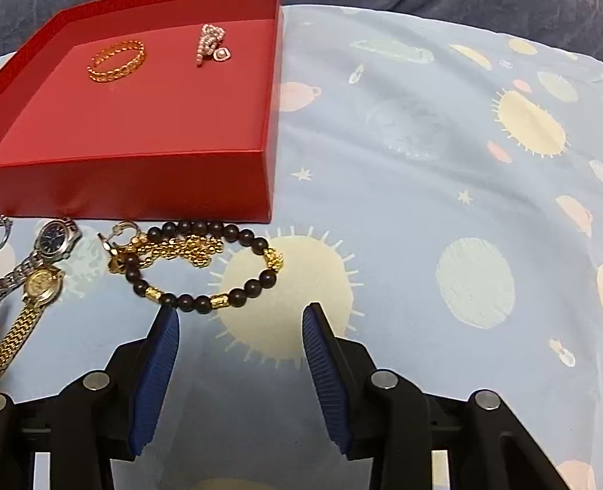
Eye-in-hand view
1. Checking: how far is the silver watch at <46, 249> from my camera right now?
Maybe 0.162 m.
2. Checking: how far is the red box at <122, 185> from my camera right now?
Maybe 0.156 m.
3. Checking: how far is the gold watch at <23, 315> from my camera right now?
Maybe 0.143 m.
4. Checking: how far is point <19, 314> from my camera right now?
Maybe 0.145 m.
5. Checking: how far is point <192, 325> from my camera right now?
Maybe 0.150 m.
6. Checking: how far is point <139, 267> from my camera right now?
Maybe 0.163 m.
